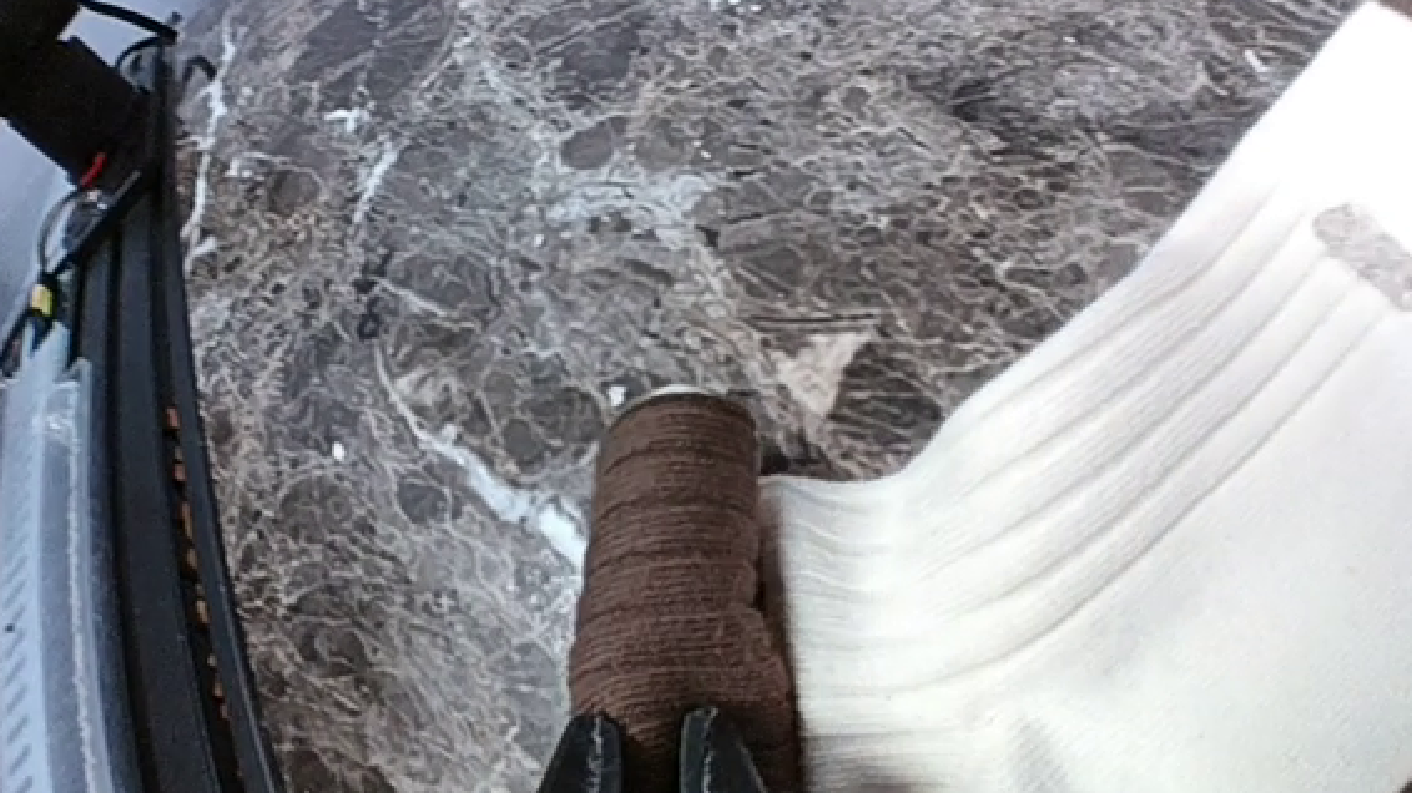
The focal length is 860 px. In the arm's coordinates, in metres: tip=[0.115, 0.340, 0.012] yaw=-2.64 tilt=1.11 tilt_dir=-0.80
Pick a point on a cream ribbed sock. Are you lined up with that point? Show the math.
Cream ribbed sock: at (1133, 647)
Where the gripper would land if lowered straight down: (704, 759)
Offset right in the picture ≈ 0.057 m
Offset up in the picture ≈ 0.005 m
Picture right, in the arm's axes = (cos(yaw), sin(yaw)) = (cos(-2.64), sin(-2.64)) = (-0.877, -0.481)
Picture up, in the arm's axes = (-sin(yaw), cos(yaw)) = (0.481, -0.877)
Move = offset right × picture right + offset up × picture up = 0.057 × (-0.877, -0.481) + 0.005 × (0.481, -0.877) = (-0.048, -0.032) m
New position = tip + move = (0.115, 0.340) + (-0.048, -0.032) = (0.067, 0.308) m
Length of the move = √((-0.048)² + (-0.032)²) = 0.058 m
Lined up (within 0.02 m)? 0.058 ≥ 0.02, so no
